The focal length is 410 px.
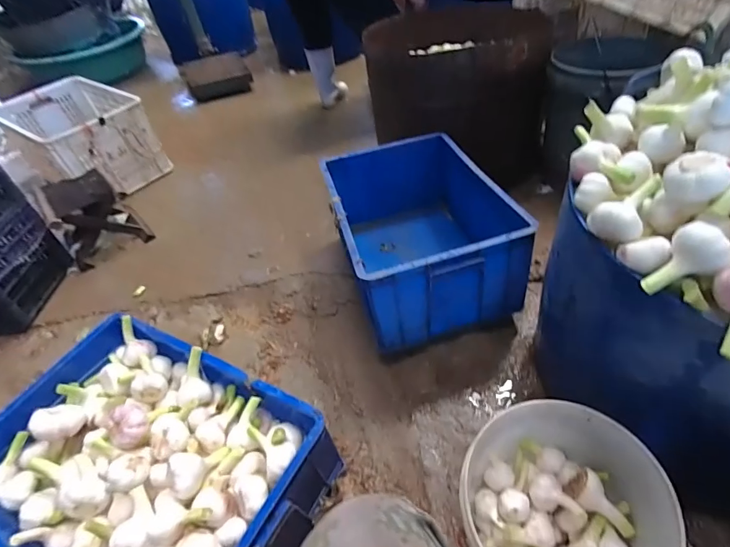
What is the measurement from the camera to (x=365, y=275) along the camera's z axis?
73.5 centimetres

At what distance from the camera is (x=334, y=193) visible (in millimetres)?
953

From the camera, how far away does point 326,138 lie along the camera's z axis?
1.825 metres

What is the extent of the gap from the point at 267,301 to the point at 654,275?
897 mm

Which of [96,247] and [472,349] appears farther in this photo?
[96,247]

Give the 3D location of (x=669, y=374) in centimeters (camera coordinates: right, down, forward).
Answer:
(37.1, 12.3, 48.1)

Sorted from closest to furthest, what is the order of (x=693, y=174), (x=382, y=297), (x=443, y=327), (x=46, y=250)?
1. (x=693, y=174)
2. (x=382, y=297)
3. (x=443, y=327)
4. (x=46, y=250)

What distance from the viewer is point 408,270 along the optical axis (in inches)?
29.07

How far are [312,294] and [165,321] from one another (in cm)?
39.8

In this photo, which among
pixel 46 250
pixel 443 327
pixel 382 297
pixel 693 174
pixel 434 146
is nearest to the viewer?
pixel 693 174

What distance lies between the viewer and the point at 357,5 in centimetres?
172.7

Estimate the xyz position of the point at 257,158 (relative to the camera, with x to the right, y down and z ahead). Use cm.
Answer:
(-37.7, -41.2, 150.8)

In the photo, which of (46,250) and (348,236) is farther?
(46,250)

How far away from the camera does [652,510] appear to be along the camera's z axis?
1.629ft

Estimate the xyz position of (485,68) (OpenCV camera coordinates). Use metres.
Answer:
(0.317, -0.533, 1.062)

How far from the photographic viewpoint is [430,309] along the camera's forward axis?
81.9 cm

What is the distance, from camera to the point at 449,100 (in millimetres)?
1132

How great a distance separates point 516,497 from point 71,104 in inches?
86.30

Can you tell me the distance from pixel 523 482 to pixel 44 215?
4.819 ft

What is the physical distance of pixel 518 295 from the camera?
2.855ft

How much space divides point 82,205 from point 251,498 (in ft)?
4.089

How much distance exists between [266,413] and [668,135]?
0.729 meters
